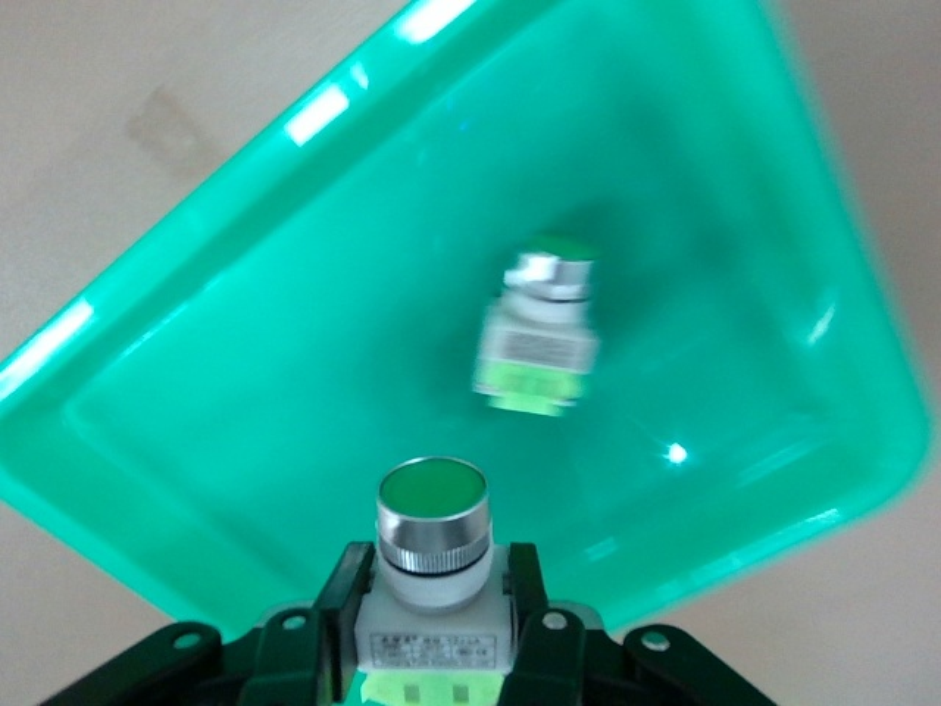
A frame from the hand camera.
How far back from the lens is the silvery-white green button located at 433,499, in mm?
Approx. 133 millimetres
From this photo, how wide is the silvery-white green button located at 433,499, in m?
Approx. 0.026 metres
